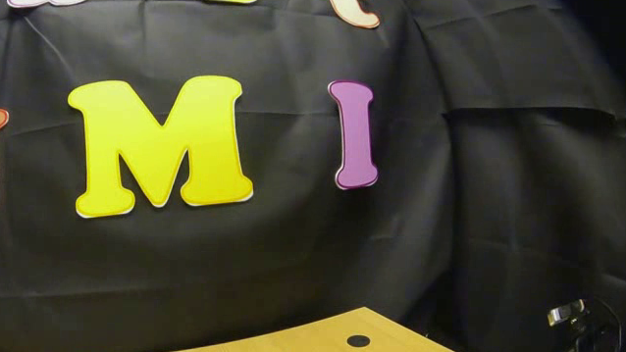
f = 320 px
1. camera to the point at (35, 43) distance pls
43.0cm
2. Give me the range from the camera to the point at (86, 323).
42.9cm
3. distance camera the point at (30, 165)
41.2cm
